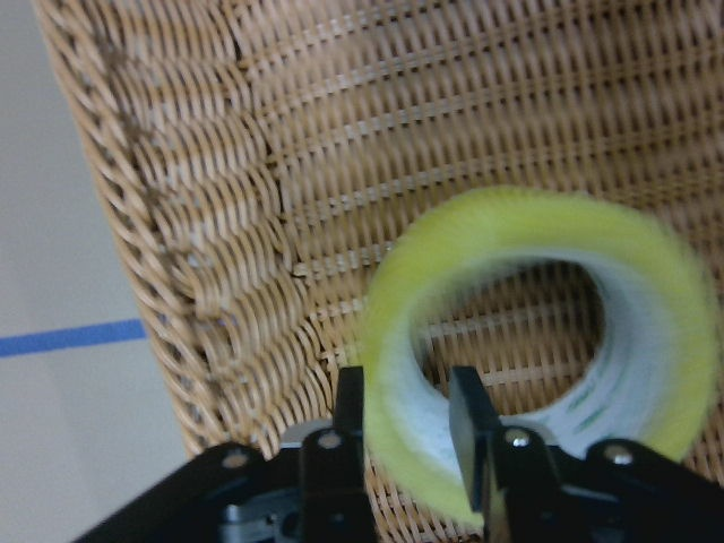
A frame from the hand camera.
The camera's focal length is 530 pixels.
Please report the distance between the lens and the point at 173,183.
179 mm

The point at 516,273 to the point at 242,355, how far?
110 mm

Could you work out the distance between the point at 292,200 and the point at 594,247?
114 mm

